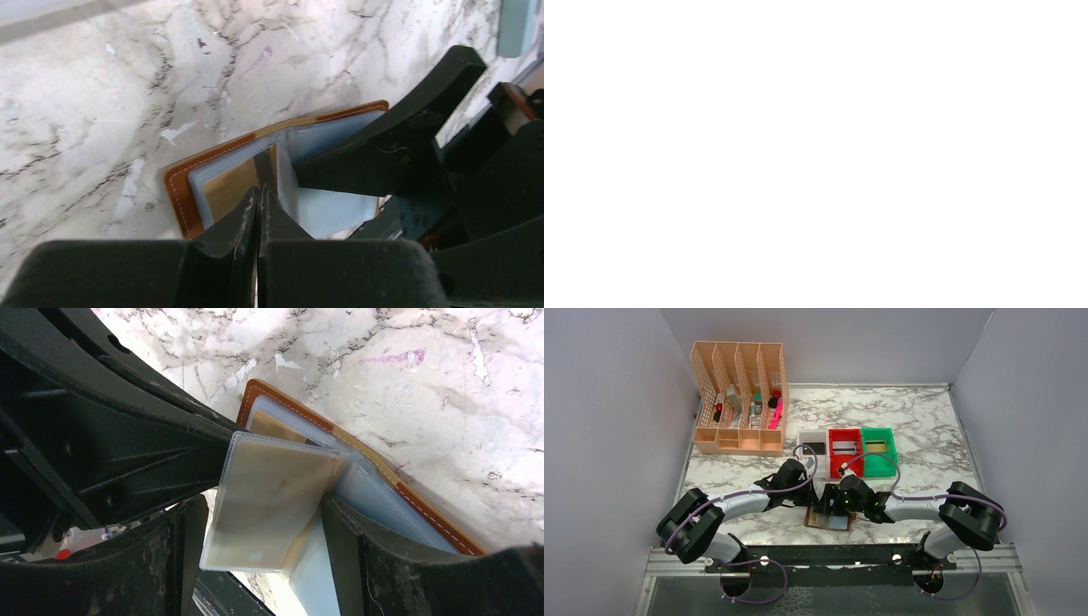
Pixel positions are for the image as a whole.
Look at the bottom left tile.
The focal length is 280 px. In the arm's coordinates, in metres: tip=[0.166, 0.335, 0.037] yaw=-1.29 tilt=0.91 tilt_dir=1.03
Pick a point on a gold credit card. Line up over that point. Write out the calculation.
Gold credit card: pixel (282, 475)
Where the gripper would land: (264, 498)
Gap right in the image: about 0.019 m
Gap up in the image: about 0.019 m
Image right, in the arm's axes = (cos(yaw), sin(yaw)) = (cos(-1.29), sin(-1.29)) = (0.277, -0.961)
Image up, in the arm's axes = (-sin(yaw), cos(yaw)) = (0.961, 0.277)
Move = gap right * image right + gap up * image up = 0.019 * (0.277, -0.961) + 0.019 * (0.961, 0.277) = (0.024, -0.013) m
Target = tip + move = (0.166, 0.335) + (0.024, -0.013) = (0.190, 0.322) m
Distance to move = sqrt(0.024^2 + (-0.013)^2) = 0.027 m
Lined up before moving (within 0.02 m)? 0.027 >= 0.02, so no
